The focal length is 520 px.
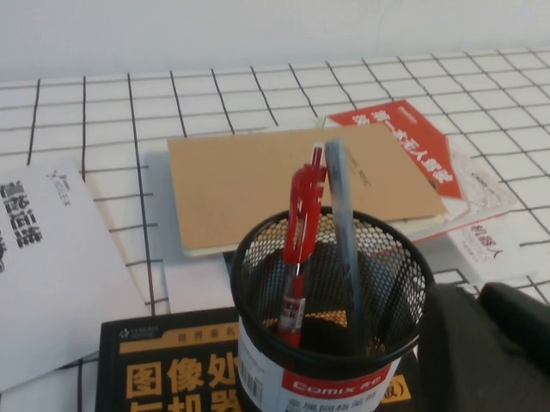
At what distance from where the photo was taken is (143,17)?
56.4 centimetres

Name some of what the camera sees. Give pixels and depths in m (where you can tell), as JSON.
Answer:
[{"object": "grey pen", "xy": [341, 223], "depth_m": 0.254}, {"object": "black mesh pen holder", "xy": [331, 330]}, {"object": "red pen", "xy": [301, 227], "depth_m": 0.252}]

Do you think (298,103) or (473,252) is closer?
(473,252)

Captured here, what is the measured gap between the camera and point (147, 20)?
0.566 m

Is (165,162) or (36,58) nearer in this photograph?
(165,162)

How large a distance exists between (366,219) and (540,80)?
0.518m

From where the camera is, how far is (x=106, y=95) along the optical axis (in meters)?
0.569

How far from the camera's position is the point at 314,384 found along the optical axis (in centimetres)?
21.6

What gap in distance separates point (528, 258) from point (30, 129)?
46.5 cm

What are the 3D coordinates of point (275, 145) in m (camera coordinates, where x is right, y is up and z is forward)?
(0.005, 0.062, 0.476)

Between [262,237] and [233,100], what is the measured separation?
35.8cm

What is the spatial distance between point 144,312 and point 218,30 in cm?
36.3

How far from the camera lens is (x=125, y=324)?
318mm

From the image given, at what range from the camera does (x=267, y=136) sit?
48.5 centimetres

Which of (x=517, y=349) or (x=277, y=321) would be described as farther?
(x=277, y=321)

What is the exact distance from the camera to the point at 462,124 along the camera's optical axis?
565mm

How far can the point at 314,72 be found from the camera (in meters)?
0.638

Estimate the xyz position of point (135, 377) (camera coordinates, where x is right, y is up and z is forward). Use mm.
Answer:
(-75, -92, 294)
